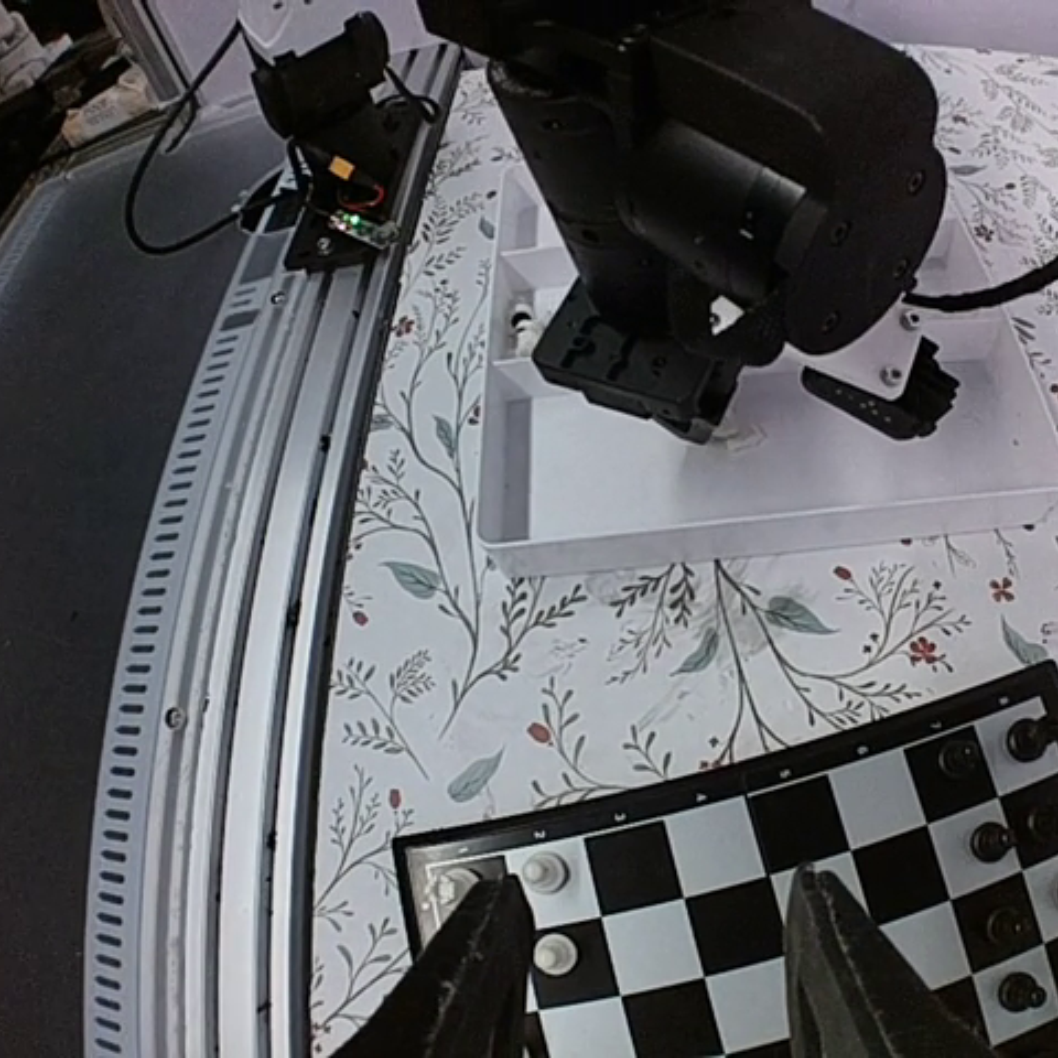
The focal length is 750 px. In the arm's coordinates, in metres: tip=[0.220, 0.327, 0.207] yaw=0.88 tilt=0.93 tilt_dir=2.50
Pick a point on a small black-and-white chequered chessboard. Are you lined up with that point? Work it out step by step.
Small black-and-white chequered chessboard: pixel (671, 904)
Spot straight below the gripper: (687, 897)
Gap right in the picture ≈ -0.006 m
Gap up in the picture ≈ -0.002 m
Picture right, in the arm's axes = (cos(yaw), sin(yaw)) = (cos(0.88), sin(0.88)) = (0.637, 0.771)
Picture up, in the arm's axes = (-sin(yaw), cos(yaw)) = (-0.771, 0.637)
Move = gap right * picture right + gap up * picture up = -0.006 * (0.637, 0.771) + (-0.002) * (-0.771, 0.637) = (-0.002, -0.006) m
New position = tip + move = (0.220, 0.327) + (-0.002, -0.006) = (0.218, 0.321) m
Length of the move = sqrt((-0.002)^2 + (-0.006)^2) = 0.006 m
Lined up (within 0.02 m)? 0.006 < 0.02, so yes
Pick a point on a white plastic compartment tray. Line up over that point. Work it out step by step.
White plastic compartment tray: pixel (587, 490)
Spot straight below the gripper: (687, 897)
Gap right in the picture ≈ -0.041 m
Gap up in the picture ≈ 0.183 m
Picture right, in the arm's axes = (cos(yaw), sin(yaw)) = (cos(0.88), sin(0.88)) = (0.637, 0.771)
Picture up, in the arm's axes = (-sin(yaw), cos(yaw)) = (-0.771, 0.637)
Move = gap right * picture right + gap up * picture up = -0.041 * (0.637, 0.771) + 0.183 * (-0.771, 0.637) = (-0.167, 0.085) m
New position = tip + move = (0.220, 0.327) + (-0.167, 0.085) = (0.053, 0.412) m
Length of the move = sqrt((-0.167)^2 + 0.085^2) = 0.187 m
Lined up already (within 0.02 m)? 0.187 >= 0.02, so no
